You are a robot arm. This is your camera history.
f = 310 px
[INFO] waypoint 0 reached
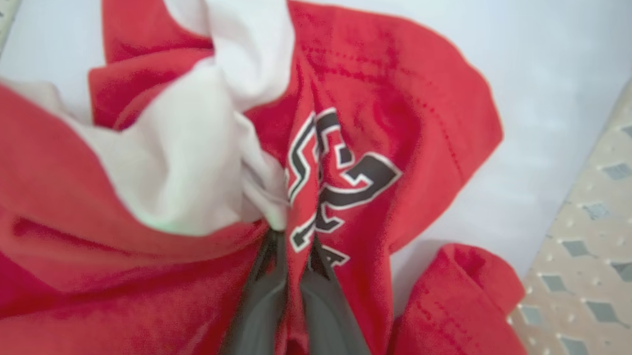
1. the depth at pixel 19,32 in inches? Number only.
4.4
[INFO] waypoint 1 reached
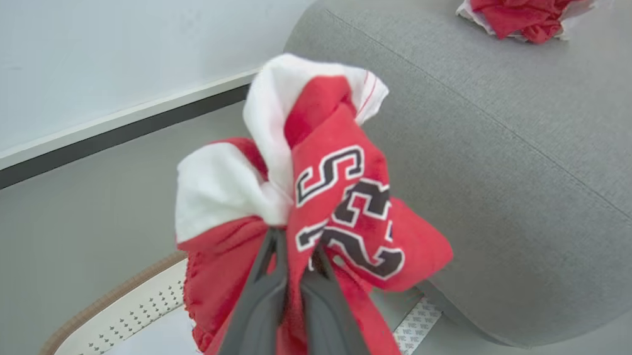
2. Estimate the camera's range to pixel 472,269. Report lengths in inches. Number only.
15.3
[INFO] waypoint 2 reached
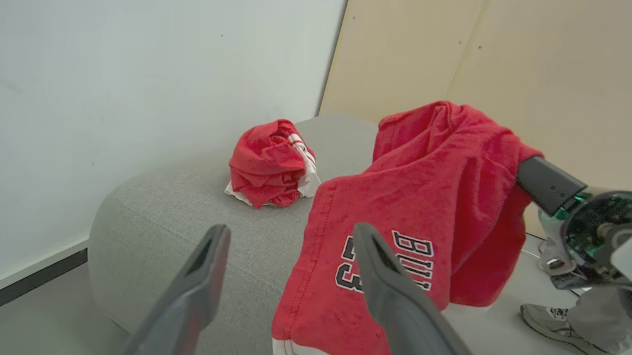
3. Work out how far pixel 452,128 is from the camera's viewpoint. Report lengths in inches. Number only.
8.7
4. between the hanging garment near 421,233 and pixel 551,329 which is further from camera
pixel 551,329
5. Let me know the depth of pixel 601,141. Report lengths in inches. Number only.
53.0
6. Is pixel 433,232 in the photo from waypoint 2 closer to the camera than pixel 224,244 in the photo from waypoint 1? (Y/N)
N.
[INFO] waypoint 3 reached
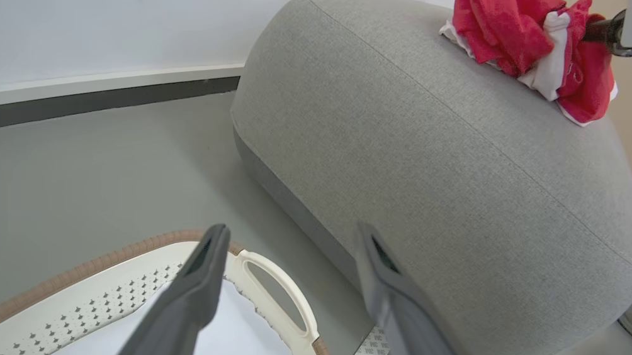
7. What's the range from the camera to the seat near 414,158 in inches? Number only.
13.9
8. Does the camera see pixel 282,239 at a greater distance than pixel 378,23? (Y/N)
Y.
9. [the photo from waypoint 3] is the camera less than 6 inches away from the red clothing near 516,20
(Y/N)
N.
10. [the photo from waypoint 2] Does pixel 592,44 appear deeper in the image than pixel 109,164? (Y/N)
Y.
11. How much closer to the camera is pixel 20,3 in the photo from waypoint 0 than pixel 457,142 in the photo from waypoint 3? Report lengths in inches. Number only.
9.1
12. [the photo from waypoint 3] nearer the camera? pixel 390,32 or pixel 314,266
pixel 390,32
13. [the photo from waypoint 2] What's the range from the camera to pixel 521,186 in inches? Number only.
8.2
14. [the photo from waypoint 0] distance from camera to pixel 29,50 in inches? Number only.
4.5
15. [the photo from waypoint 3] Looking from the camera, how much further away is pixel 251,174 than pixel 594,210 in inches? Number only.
11.0
